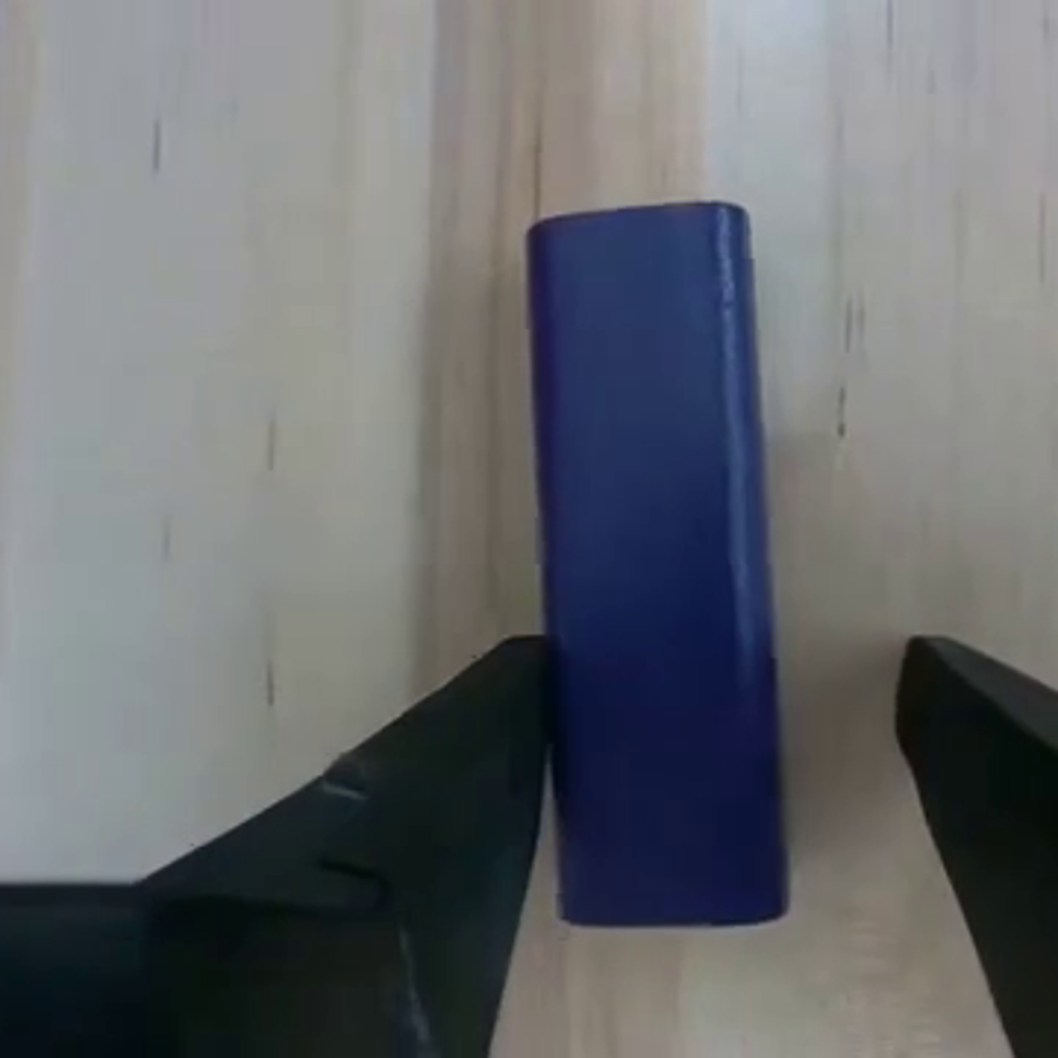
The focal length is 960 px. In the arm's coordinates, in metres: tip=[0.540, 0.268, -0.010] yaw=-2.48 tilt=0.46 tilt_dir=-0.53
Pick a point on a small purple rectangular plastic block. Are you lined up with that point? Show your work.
Small purple rectangular plastic block: at (656, 559)
Going straight down, the gripper lands at: (750, 686)
Offset right in the picture ≈ -0.006 m
Offset up in the picture ≈ 0.014 m
Picture right, in the arm's axes = (cos(yaw), sin(yaw)) = (cos(-2.48), sin(-2.48)) = (-0.789, -0.614)
Picture up, in the arm's axes = (-sin(yaw), cos(yaw)) = (0.614, -0.789)
Move = offset right × picture right + offset up × picture up = -0.006 × (-0.789, -0.614) + 0.014 × (0.614, -0.789) = (0.013, -0.007) m
Target = tip + move = (0.540, 0.268) + (0.013, -0.007) = (0.553, 0.261) m
Length of the move = √(0.013² + (-0.007)²) = 0.015 m
Lined up (within 0.02 m)? 0.015 < 0.02, so yes
